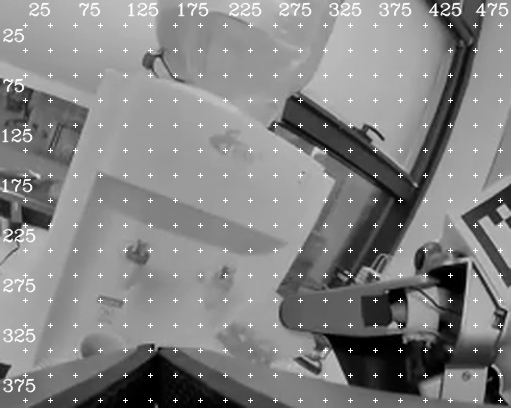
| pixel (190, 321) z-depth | 39.4 centimetres |
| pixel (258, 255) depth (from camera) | 39.3 centimetres |
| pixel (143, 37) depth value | 75.5 centimetres |
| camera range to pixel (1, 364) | 50.7 centimetres |
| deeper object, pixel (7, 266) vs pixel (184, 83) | Pixel (7, 266) |
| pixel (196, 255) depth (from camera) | 36.8 centimetres |
